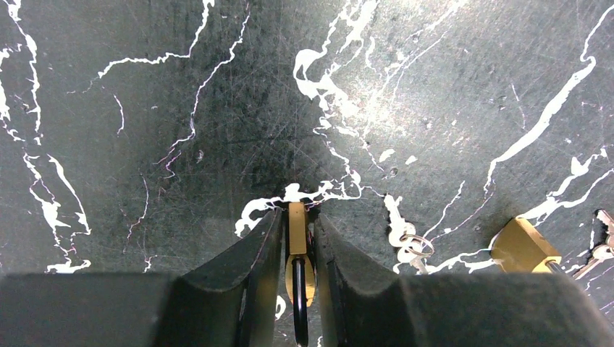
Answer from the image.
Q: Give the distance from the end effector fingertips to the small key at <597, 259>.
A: 185 millimetres
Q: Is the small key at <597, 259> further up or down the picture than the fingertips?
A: down
